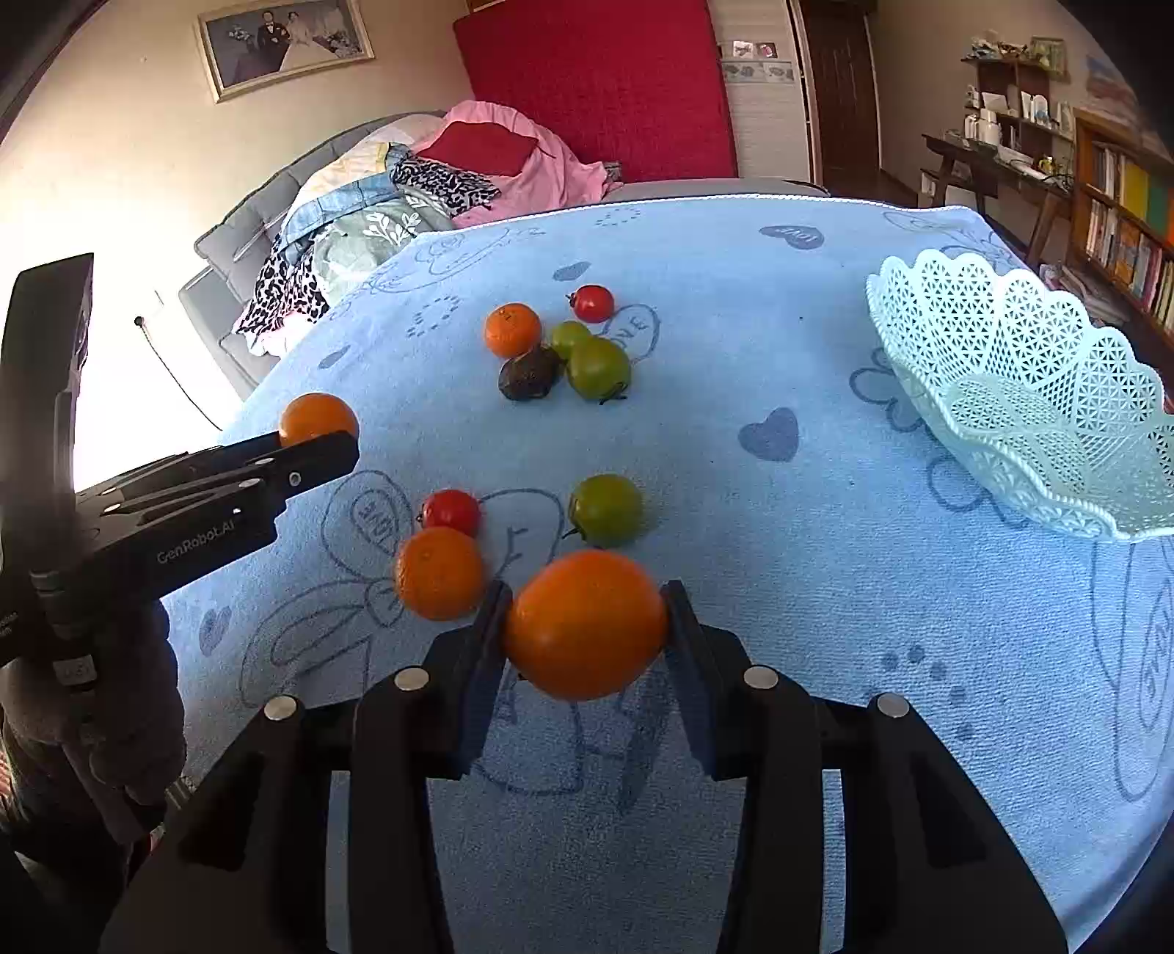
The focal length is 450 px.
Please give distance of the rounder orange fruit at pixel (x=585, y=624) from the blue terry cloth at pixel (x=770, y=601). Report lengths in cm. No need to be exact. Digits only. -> 9
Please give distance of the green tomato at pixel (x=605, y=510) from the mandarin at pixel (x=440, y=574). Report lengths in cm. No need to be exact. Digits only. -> 7
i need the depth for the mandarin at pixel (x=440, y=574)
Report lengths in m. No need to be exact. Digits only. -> 0.17
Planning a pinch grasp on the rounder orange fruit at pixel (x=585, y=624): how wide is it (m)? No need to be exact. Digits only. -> 0.04
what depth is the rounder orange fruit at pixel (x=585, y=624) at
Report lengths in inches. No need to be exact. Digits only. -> 4
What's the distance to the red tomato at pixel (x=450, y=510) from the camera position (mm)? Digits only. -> 198
